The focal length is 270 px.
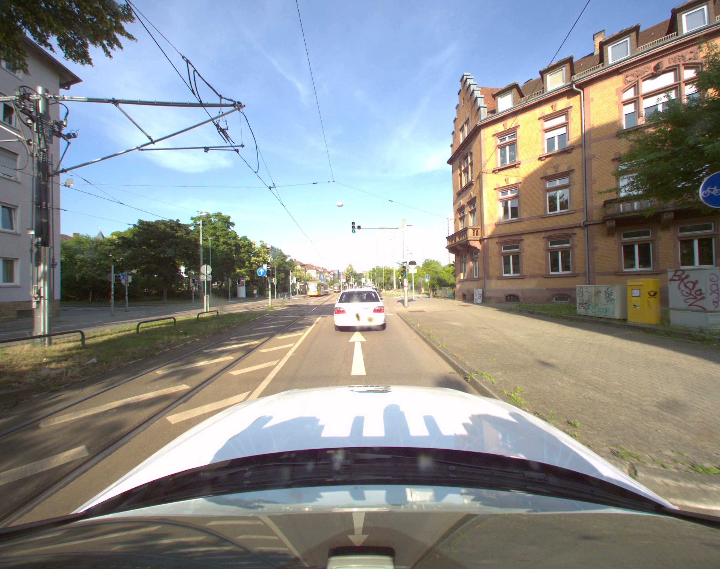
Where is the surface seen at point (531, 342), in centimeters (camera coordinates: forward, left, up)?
(622, -385, -136)

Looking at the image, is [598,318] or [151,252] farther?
[151,252]

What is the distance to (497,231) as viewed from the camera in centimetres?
1855

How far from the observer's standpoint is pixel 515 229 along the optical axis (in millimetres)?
17821

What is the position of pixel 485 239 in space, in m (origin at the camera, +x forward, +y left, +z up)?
(19.08, -8.52, 3.01)

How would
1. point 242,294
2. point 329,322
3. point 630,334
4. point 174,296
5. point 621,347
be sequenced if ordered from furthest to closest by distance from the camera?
point 174,296 → point 242,294 → point 329,322 → point 630,334 → point 621,347

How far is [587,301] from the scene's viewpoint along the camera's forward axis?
29.9ft

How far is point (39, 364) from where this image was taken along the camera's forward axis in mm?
5187

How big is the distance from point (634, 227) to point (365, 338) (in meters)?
15.9

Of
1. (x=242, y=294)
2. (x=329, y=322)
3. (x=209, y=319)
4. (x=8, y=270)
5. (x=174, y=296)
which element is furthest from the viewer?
(x=174, y=296)

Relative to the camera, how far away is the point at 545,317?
10.2 meters

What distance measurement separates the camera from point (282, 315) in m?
15.8

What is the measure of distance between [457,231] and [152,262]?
36.9m

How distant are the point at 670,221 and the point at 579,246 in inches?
142

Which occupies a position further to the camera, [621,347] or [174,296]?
[174,296]

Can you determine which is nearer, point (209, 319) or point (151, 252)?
point (209, 319)

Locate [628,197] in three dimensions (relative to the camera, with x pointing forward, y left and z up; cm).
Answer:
(899, -880, 283)

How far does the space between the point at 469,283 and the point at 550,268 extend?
608cm

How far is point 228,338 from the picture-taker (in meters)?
8.60

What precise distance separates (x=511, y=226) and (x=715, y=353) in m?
14.5

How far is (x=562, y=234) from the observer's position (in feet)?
52.9

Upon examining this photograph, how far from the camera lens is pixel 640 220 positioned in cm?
1394

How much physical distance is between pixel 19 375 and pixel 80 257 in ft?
194
